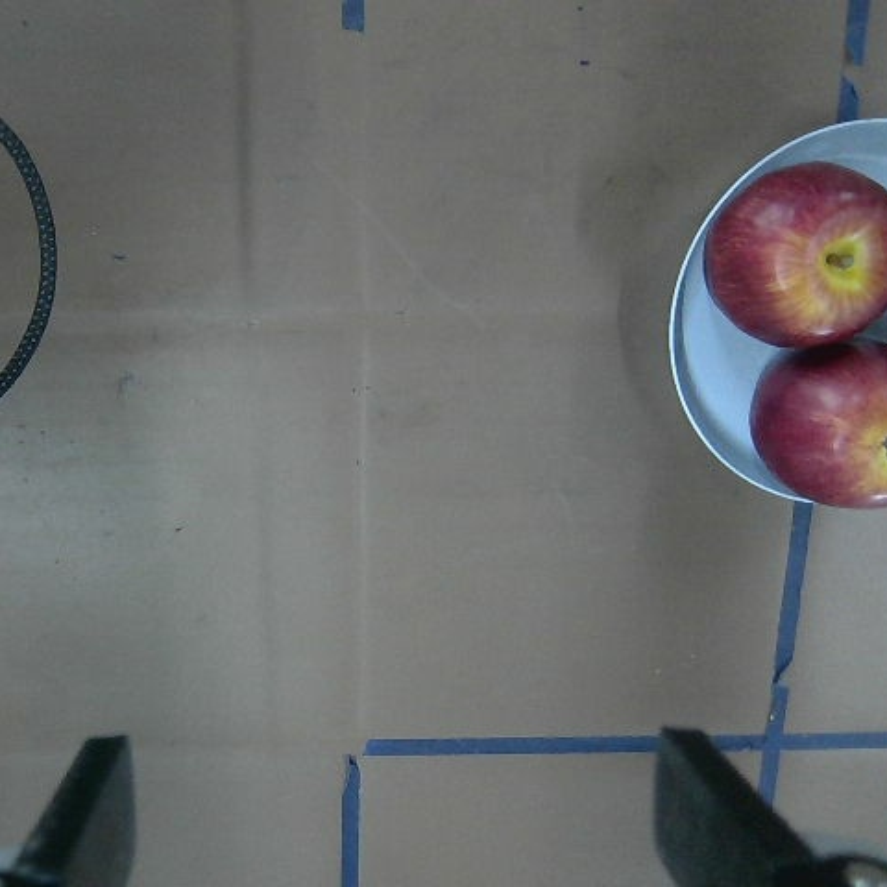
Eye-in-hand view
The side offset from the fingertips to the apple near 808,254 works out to 19 cm right.
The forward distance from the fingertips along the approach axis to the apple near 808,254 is 21 cm.
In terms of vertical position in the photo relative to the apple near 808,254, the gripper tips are further down.
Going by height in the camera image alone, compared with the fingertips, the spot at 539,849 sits lower.
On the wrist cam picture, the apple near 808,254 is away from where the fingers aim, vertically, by 12 cm up.
